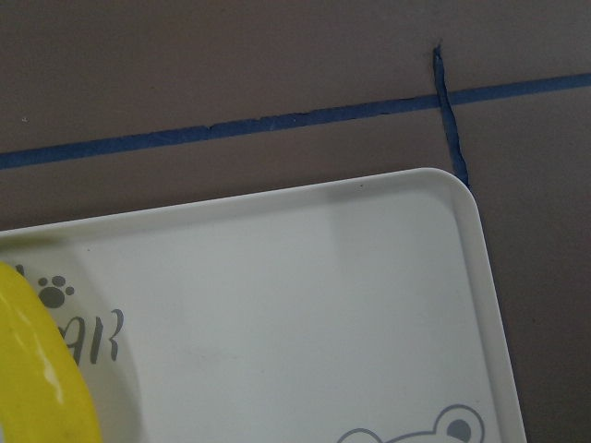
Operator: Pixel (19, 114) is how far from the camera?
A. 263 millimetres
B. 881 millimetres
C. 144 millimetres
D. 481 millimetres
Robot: A. 263 millimetres
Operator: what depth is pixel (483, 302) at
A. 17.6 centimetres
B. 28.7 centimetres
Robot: B. 28.7 centimetres
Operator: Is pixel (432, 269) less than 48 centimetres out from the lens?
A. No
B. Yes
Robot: B. Yes
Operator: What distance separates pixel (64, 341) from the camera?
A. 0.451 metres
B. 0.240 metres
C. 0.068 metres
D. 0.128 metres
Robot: B. 0.240 metres
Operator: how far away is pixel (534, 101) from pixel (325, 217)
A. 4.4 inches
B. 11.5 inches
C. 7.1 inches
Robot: C. 7.1 inches
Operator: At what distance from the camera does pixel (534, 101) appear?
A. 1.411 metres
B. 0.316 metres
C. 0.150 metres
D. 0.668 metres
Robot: B. 0.316 metres
